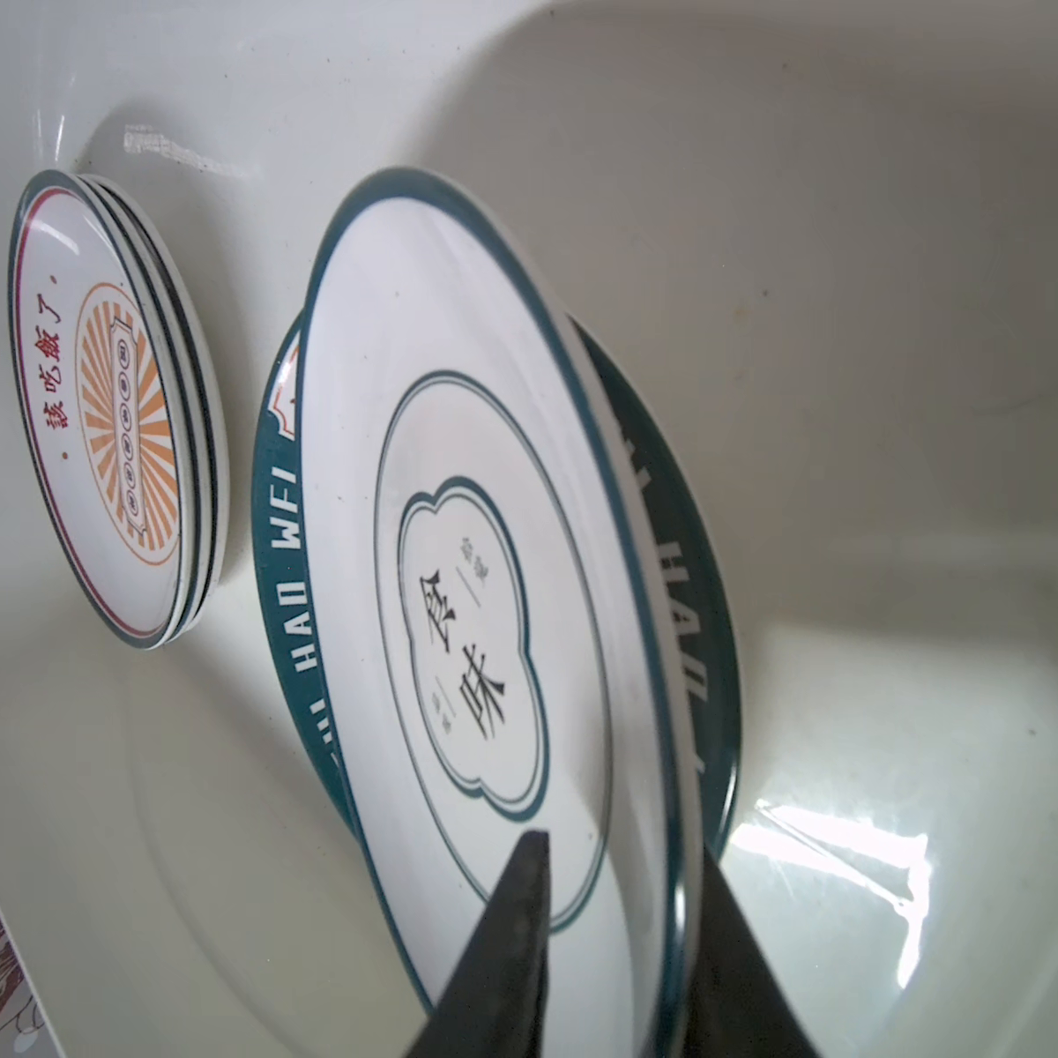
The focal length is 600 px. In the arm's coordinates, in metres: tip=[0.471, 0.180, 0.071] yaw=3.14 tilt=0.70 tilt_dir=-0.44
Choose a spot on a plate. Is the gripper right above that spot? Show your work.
Plate: pixel (486, 614)
Going straight down, the gripper lands at: (620, 843)
Error right in the image ~ -0.050 m
Error up in the image ~ 0.022 m
Image right, in the arm's axes = (cos(yaw), sin(yaw)) = (cos(3.14), sin(3.14)) = (-1.000, 0.002)
Image up, in the arm's axes = (-sin(yaw), cos(yaw)) = (-0.002, -1.000)
Move = error right * image right + error up * image up = -0.050 * (-1.000, 0.002) + 0.022 * (-0.002, -1.000) = (0.050, -0.022) m
Goal = tip + move = (0.471, 0.180) + (0.050, -0.022) = (0.521, 0.158) m
Length of the move = sqrt(0.050**2 + (-0.022)**2) = 0.055 m
Lined up (within 0.02 m)? 0.055 >= 0.02, so no
